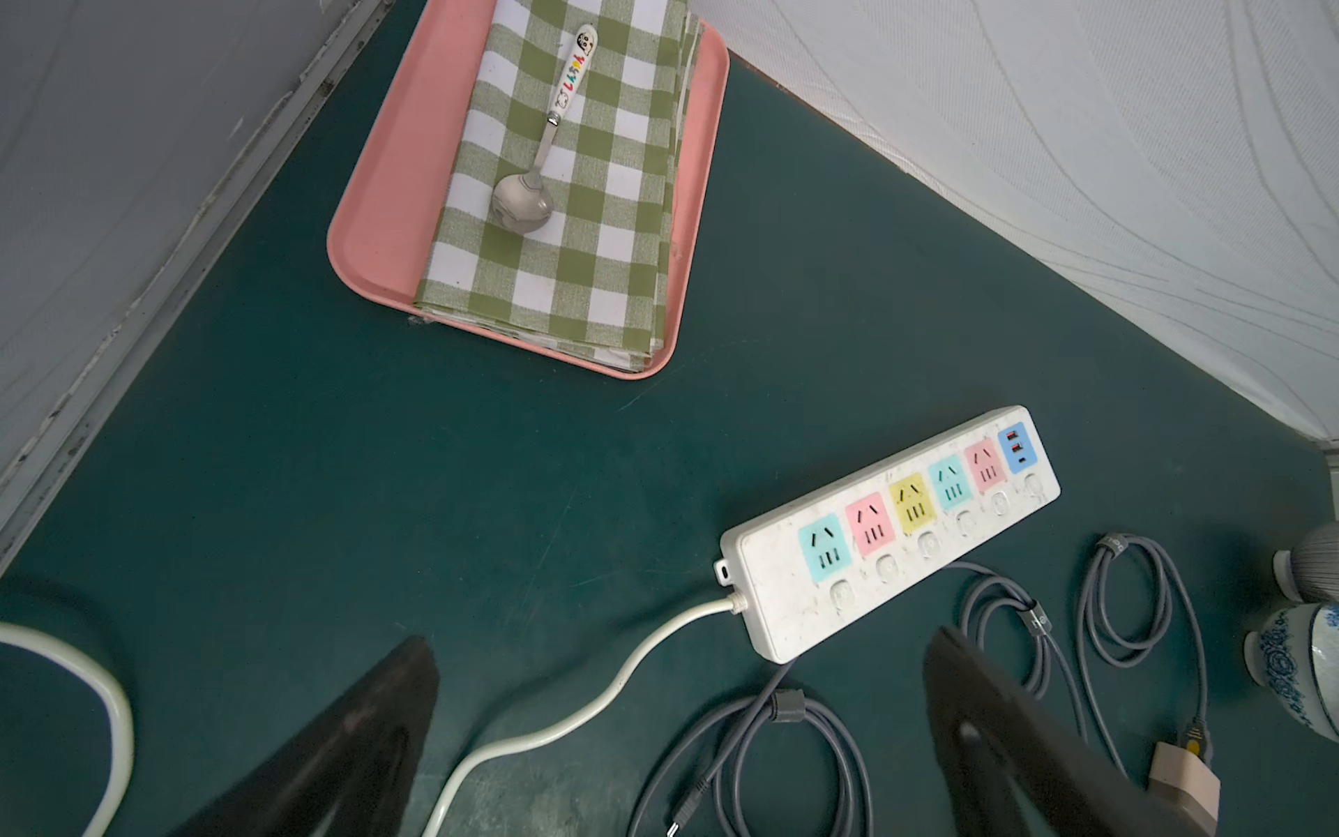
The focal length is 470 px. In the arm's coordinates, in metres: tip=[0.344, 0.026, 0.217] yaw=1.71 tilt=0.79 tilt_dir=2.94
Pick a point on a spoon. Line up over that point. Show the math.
Spoon: pixel (523, 201)
Spot straight below the gripper: (555, 583)
Gap right in the image ≈ -0.034 m
Gap up in the image ≈ 0.224 m
Image right, in the arm's axes = (cos(yaw), sin(yaw)) = (cos(1.71), sin(1.71)) = (-0.139, 0.990)
Image up, in the arm's axes = (-sin(yaw), cos(yaw)) = (-0.990, -0.139)
Move = gap right × image right + gap up × image up = -0.034 × (-0.139, 0.990) + 0.224 × (-0.990, -0.139) = (-0.217, -0.065) m
Target = tip + move = (0.344, 0.026) + (-0.217, -0.065) = (0.127, -0.039) m
Length of the move = √((-0.217)² + (-0.065)²) = 0.227 m
Lined up already (within 0.02 m)? 0.227 ≥ 0.02, so no
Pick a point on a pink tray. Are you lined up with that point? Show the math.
Pink tray: pixel (379, 242)
Spot straight below the gripper: (555, 583)
Gap right in the image ≈ -0.118 m
Gap up in the image ≈ 0.191 m
Image right, in the arm's axes = (cos(yaw), sin(yaw)) = (cos(1.71), sin(1.71)) = (-0.139, 0.990)
Image up, in the arm's axes = (-sin(yaw), cos(yaw)) = (-0.990, -0.139)
Move = gap right × image right + gap up × image up = -0.118 × (-0.139, 0.990) + 0.191 × (-0.990, -0.139) = (-0.173, -0.143) m
Target = tip + move = (0.344, 0.026) + (-0.173, -0.143) = (0.171, -0.117) m
Length of the move = √((-0.173)² + (-0.143)²) = 0.224 m
Lined up (within 0.02 m)? 0.224 ≥ 0.02, so no
